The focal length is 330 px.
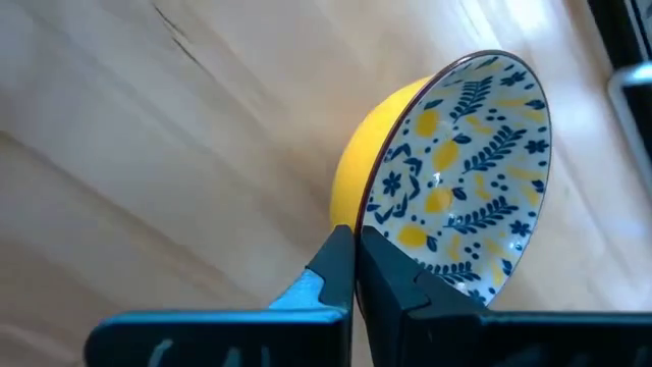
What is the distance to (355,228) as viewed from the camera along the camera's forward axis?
0.334 feet

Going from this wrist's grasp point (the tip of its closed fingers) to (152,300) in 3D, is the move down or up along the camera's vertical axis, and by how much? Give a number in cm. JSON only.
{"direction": "down", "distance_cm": 3.0}

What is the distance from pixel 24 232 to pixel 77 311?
0.118 ft

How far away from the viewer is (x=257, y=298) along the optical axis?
0.162 metres

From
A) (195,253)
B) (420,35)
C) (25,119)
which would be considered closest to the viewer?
(25,119)

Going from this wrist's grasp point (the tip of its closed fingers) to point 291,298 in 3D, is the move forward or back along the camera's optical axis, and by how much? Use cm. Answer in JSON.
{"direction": "back", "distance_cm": 4.9}

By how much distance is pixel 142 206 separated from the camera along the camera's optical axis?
0.440 ft

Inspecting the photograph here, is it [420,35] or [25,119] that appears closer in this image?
[25,119]

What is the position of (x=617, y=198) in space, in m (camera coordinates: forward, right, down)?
(0.290, 0.257, 0.010)

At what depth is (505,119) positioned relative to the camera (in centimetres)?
15.1

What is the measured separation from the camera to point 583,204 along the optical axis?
264 millimetres

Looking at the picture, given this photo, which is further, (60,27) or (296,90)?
(296,90)

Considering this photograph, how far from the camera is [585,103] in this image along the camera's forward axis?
248mm

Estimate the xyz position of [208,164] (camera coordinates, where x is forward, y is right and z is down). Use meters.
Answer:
(0.144, -0.052, -0.010)

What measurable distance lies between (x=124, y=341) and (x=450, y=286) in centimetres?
5.7

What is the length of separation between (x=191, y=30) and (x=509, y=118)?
0.143 meters

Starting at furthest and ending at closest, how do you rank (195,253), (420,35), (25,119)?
(420,35) → (195,253) → (25,119)

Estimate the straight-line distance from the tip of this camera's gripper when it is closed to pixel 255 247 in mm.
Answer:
67

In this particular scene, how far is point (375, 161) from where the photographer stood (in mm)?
100

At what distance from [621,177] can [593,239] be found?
62 millimetres

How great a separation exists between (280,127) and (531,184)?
0.401 ft

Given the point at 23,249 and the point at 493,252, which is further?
the point at 493,252

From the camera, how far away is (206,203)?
0.477 ft

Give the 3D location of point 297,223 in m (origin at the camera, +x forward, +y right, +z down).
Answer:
(0.167, -0.015, 0.019)

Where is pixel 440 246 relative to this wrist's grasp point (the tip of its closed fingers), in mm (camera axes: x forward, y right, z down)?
(53, 45, 10)

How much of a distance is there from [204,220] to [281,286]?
5.2 cm

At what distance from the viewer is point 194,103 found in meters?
0.137
